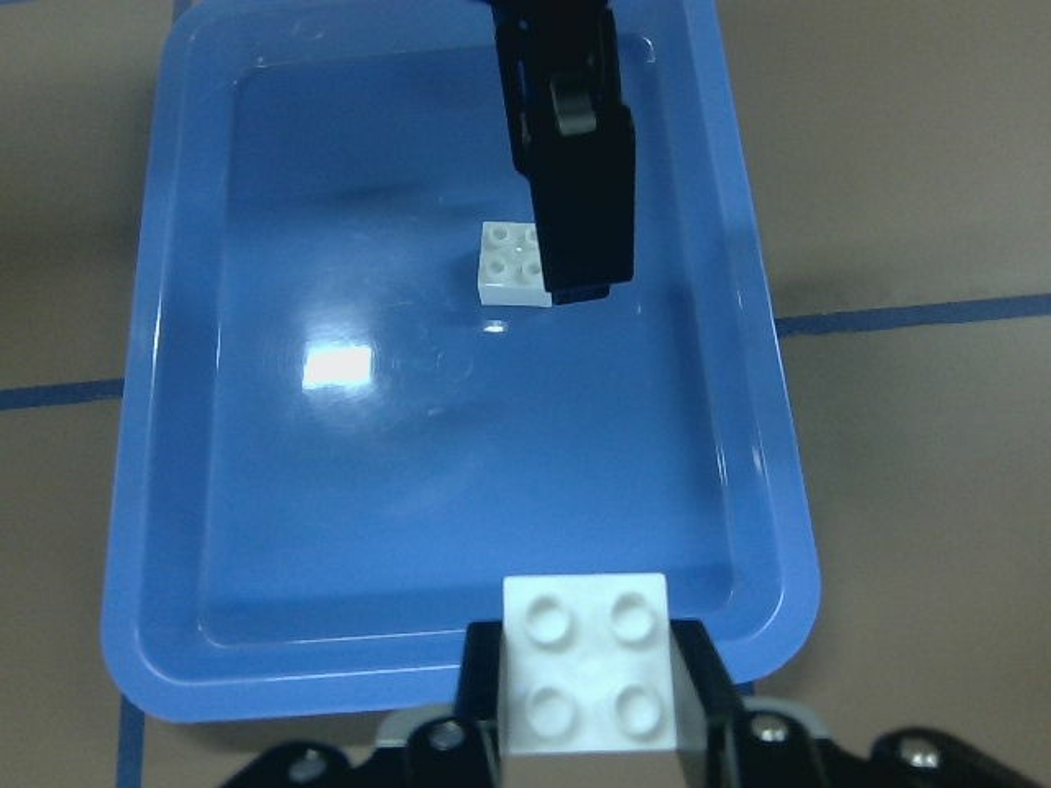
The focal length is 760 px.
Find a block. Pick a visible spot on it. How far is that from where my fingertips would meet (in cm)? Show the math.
Where the fingertips would meet: at (585, 668), depth: about 16.0 cm
Block: at (509, 258), depth: about 33.4 cm
Ahead = object depth - fingertip depth = 33.4 - 16.0 = 17.4 cm
Right of the fingertips: about -2.0 cm
Down from the fingertips: about -11.7 cm
Total distance = sqrt(ahead^2 + right^2 + down^2) = sqrt(17.4^2 + (-2.0)^2 + (-11.7)^2) = 21.1 cm
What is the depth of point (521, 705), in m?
0.140
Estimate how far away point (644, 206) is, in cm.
36.0
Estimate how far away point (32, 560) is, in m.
0.324
